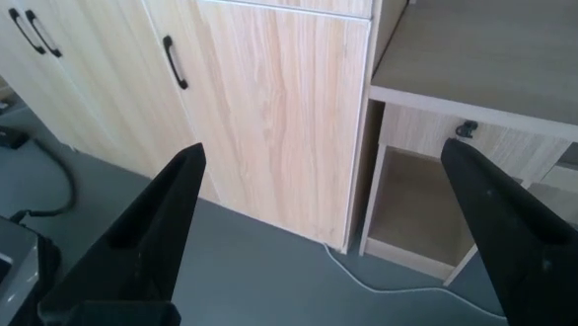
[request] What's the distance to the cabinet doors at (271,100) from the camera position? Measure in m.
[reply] 0.629 metres.
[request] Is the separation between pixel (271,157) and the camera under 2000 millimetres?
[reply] Yes.
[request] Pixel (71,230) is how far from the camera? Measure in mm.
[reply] 1137 millimetres.
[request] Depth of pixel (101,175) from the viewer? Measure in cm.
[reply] 126.2 centimetres.
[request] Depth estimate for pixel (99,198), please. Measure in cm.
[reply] 120.2 centimetres.
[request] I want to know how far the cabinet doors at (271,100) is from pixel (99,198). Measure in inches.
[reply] 35.9 inches.
